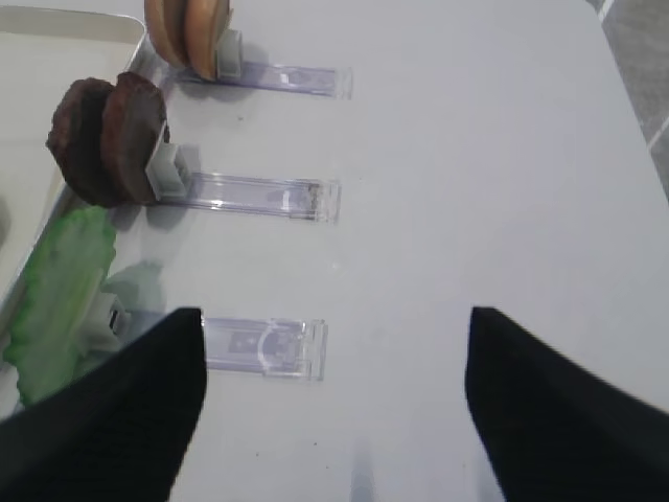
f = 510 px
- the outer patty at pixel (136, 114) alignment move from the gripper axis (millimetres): left 133, then up 17
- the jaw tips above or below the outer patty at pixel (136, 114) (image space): below
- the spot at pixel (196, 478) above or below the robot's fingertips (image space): below
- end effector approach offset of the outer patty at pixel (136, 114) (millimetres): 245
